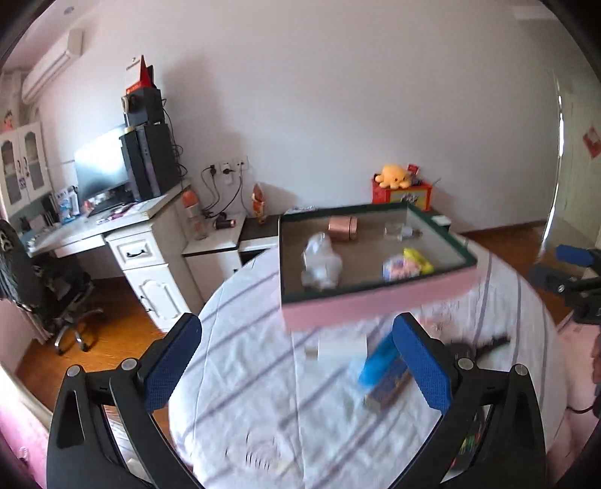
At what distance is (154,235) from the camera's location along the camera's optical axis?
2.765 ft

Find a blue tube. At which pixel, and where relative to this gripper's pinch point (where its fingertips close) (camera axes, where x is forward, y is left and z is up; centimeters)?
(378,363), offset (7.4, -8.5, -8.3)

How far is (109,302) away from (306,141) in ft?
6.260

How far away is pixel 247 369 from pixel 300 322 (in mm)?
84

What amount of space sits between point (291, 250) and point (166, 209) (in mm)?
825

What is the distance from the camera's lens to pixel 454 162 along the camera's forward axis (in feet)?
4.199

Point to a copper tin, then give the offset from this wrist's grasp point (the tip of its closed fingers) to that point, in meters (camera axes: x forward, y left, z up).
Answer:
[343, 227], offset (0.283, -0.087, 0.072)

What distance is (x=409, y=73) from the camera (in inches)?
39.01

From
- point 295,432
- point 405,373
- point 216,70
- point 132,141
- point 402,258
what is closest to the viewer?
point 295,432

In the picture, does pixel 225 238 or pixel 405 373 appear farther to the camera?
pixel 225 238

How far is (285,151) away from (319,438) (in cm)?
128.9

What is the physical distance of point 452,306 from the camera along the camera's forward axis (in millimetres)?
261

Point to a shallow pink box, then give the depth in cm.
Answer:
(376,297), 25.7 cm

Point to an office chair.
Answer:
[56, 293]

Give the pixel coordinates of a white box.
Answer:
[340,348]

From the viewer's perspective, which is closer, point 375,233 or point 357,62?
point 375,233

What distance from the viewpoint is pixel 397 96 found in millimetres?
1074

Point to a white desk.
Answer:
(94, 230)

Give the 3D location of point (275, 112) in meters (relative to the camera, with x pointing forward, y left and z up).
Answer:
(1.114, 0.107, 0.739)

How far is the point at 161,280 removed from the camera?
0.958m

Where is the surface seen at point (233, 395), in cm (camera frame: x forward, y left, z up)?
(20.0, 6.4, -15.4)

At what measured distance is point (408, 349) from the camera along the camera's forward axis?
8.5cm

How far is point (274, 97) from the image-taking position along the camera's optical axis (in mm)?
1071
